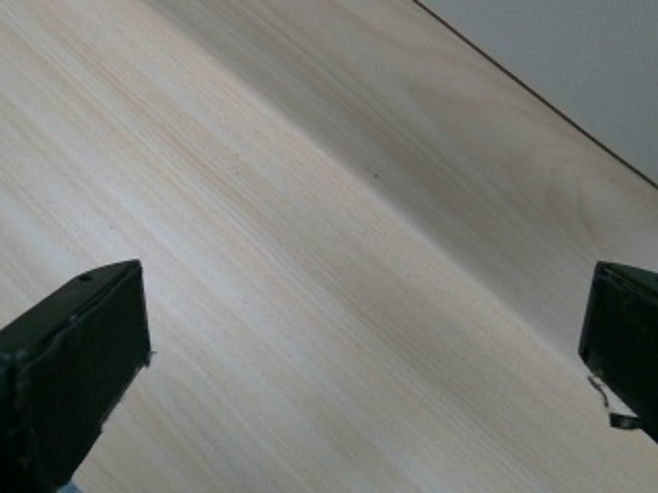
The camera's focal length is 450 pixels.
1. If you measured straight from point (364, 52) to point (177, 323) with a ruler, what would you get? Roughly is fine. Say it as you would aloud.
One hundred fifty-six millimetres.
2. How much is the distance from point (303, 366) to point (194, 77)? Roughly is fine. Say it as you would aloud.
One hundred fifty millimetres.
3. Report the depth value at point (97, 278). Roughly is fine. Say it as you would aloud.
Eighty-two millimetres.
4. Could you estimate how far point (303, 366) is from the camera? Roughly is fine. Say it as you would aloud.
Two hundred millimetres.
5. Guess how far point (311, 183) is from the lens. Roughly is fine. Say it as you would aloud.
Two hundred nine millimetres.
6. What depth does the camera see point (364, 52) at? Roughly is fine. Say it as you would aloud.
Two hundred fifteen millimetres.
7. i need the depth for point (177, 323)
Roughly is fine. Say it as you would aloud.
Two hundred six millimetres.
